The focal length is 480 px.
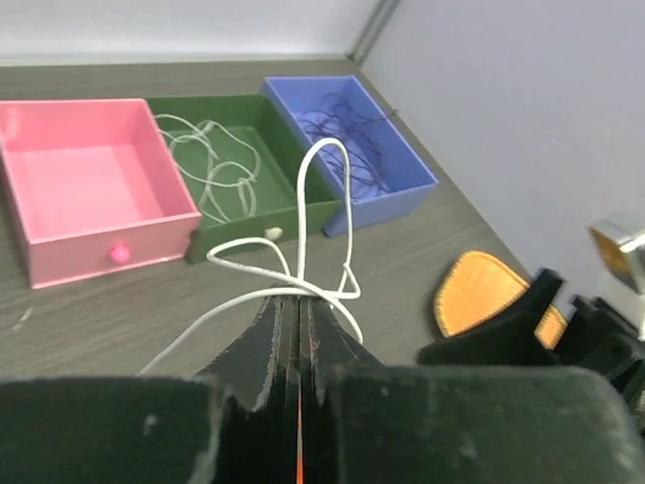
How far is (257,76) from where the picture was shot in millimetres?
769

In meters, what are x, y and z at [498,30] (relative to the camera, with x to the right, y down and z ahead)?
(0.280, -0.337, 0.765)

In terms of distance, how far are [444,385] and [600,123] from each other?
787 millimetres

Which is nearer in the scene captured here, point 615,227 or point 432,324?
point 615,227

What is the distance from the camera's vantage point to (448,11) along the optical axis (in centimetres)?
81.8

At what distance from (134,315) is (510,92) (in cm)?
65.8

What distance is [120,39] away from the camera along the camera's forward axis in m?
0.662

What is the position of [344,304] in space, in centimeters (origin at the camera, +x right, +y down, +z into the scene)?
(2.6, 7.4, 57.3)

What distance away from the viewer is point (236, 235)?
0.508m

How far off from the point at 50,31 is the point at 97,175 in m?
0.233

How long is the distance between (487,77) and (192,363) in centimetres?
65.0

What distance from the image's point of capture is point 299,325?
0.109 meters

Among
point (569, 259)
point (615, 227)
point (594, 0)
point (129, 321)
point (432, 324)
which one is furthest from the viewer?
point (569, 259)

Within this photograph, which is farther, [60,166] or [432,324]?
[432,324]

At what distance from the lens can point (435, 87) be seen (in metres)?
0.870

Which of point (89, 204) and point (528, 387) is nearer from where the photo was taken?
point (528, 387)

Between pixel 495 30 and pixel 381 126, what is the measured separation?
0.841 feet

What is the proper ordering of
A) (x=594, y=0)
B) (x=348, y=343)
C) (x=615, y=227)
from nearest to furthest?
(x=348, y=343) < (x=615, y=227) < (x=594, y=0)

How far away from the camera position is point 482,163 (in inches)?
32.98

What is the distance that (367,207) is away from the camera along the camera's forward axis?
603mm

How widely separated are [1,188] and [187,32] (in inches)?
15.03

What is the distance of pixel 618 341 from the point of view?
0.937ft

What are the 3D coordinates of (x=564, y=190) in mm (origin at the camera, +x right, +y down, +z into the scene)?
(374, -80, 750)
